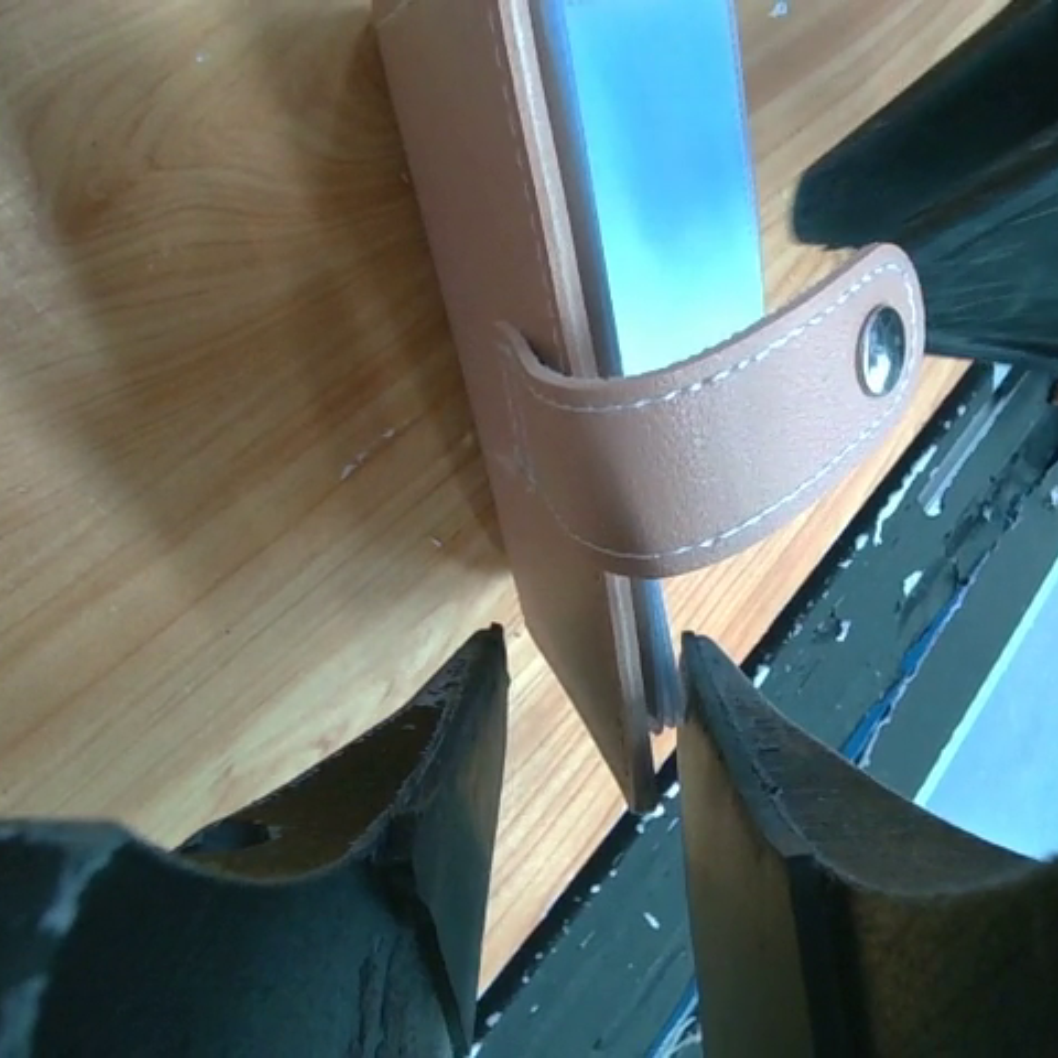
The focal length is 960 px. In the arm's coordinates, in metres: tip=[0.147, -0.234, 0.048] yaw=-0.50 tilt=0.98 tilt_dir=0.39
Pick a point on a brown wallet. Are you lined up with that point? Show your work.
Brown wallet: pixel (657, 463)
Going straight down, the gripper lands at: (592, 649)
Error right in the image: about -0.024 m, after correcting for the viewing angle (in raw pixels, the point is right of the landing spot)
Error up in the image: about 0.034 m
Image right, in the arm's axes = (cos(yaw), sin(yaw)) = (cos(-0.50), sin(-0.50)) = (0.878, -0.479)
Image up, in the arm's axes = (-sin(yaw), cos(yaw)) = (0.479, 0.878)
Move = error right * image right + error up * image up = -0.024 * (0.878, -0.479) + 0.034 * (0.479, 0.878) = (-0.005, 0.041) m
Goal = tip + move = (0.147, -0.234) + (-0.005, 0.041) = (0.142, -0.193) m
Length of the move = sqrt((-0.005)^2 + 0.041^2) = 0.041 m
Lined up (within 0.02 m)? 0.041 >= 0.02, so no
